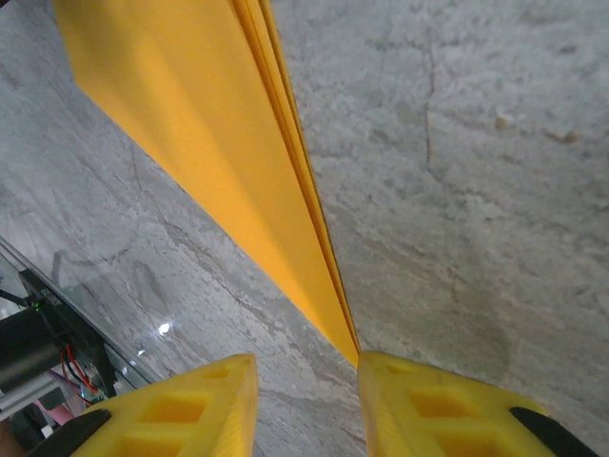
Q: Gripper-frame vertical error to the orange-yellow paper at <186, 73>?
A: up 6.7 centimetres
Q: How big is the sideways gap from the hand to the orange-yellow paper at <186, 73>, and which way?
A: left 3.2 centimetres
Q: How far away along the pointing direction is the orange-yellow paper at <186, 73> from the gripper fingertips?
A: 3.5 centimetres
